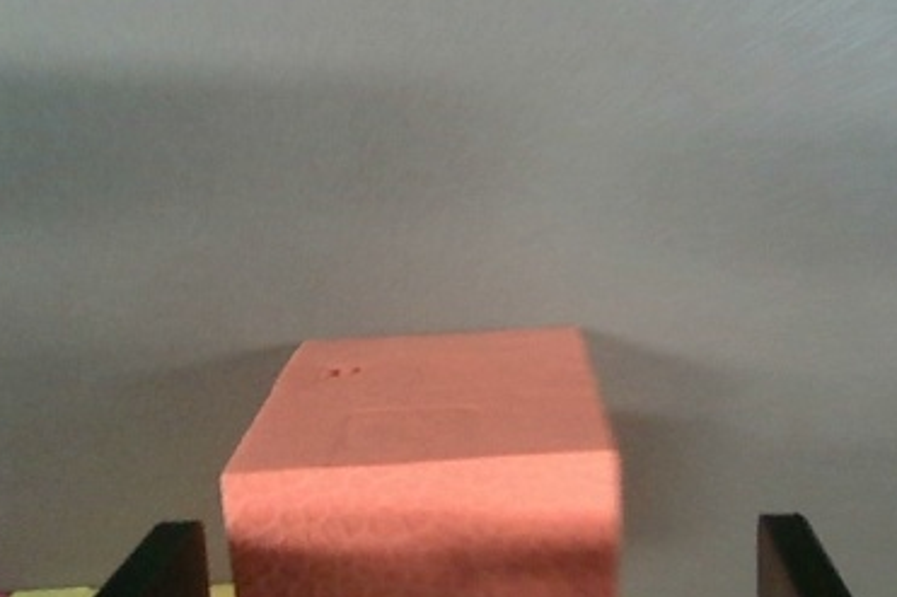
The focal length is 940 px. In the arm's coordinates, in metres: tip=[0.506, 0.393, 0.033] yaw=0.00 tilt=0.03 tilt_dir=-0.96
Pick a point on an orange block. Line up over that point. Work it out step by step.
Orange block: at (426, 552)
Where the gripper would land: (485, 530)
Gap right in the picture ≈ -0.007 m
Gap up in the picture ≈ 0.010 m, ignoring height (the point only appears below the landing spot because of the viewpoint)
Picture right, in the arm's axes = (cos(yaw), sin(yaw)) = (cos(0.00), sin(0.00)) = (1.000, 0.000)
Picture up, in the arm's axes = (-sin(yaw), cos(yaw)) = (0.000, 1.000)
Move = gap right × picture right + gap up × picture up = -0.007 × (1.000, 0.000) + 0.010 × (0.000, 1.000) = (-0.007, 0.010) m
New position = tip + move = (0.506, 0.393) + (-0.007, 0.010) = (0.499, 0.403) m
Length of the move = √((-0.007)² + 0.010²) = 0.012 m
Lined up before the move (within 0.02 m)? 0.012 < 0.02, so yes
